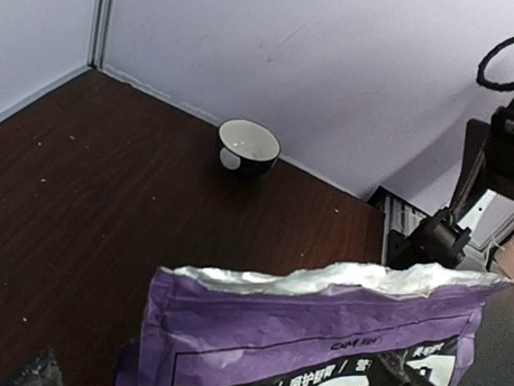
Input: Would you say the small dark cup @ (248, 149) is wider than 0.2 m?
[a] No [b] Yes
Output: a
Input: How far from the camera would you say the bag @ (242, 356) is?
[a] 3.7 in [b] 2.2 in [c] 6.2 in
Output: c
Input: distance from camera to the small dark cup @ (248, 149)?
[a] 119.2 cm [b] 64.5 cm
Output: b
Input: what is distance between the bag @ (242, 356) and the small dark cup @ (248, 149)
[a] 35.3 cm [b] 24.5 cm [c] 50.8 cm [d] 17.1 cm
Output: c
